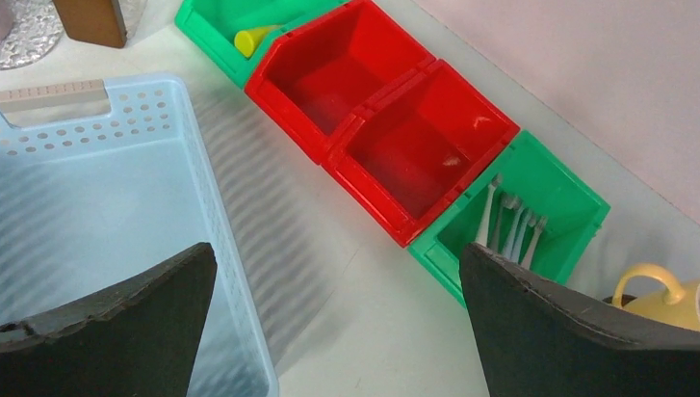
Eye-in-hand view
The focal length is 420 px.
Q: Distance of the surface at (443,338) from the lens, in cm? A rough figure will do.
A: 40
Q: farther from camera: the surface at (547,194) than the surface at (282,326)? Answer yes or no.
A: Yes.
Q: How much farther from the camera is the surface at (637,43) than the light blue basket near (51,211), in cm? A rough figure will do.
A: 15
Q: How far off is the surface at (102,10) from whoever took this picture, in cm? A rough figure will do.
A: 42
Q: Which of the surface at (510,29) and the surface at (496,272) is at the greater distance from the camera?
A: surface at (510,29)
